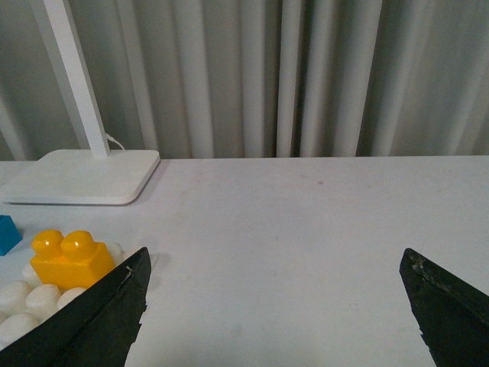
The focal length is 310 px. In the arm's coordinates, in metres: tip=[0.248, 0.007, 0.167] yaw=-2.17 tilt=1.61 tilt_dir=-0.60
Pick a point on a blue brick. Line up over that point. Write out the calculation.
Blue brick: at (11, 237)
Going straight down, the gripper lands: below the picture
Error right in the picture ~ -0.294 m
Error up in the picture ~ 0.214 m
Picture right, in the arm's axes = (cos(yaw), sin(yaw)) = (cos(-2.17), sin(-2.17)) = (-0.564, -0.826)
Picture up, in the arm's axes = (-sin(yaw), cos(yaw)) = (0.826, -0.564)
Move = error right * picture right + error up * picture up = -0.294 * (-0.564, -0.826) + 0.214 * (0.826, -0.564) = (0.343, 0.122) m
Target = tip + move = (0.248, 0.007) + (0.343, 0.122) = (0.591, 0.129) m
Length of the move = sqrt(0.343**2 + 0.122**2) = 0.364 m
Lined up to begin with (within 0.02 m)? 0.364 >= 0.02, so no
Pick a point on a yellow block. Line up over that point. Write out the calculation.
Yellow block: at (72, 261)
Going straight down, the gripper lands: below the picture
Error right in the picture ~ -0.161 m
Error up in the picture ~ 0.124 m
Picture right, in the arm's axes = (cos(yaw), sin(yaw)) = (cos(-2.17), sin(-2.17)) = (-0.564, -0.826)
Picture up, in the arm's axes = (-sin(yaw), cos(yaw)) = (0.826, -0.564)
Move = error right * picture right + error up * picture up = -0.161 * (-0.564, -0.826) + 0.124 * (0.826, -0.564) = (0.193, 0.063) m
Target = tip + move = (0.248, 0.007) + (0.193, 0.063) = (0.441, 0.070) m
Length of the move = sqrt(0.193**2 + 0.063**2) = 0.203 m
Lined up to begin with (within 0.02 m)? 0.203 >= 0.02, so no
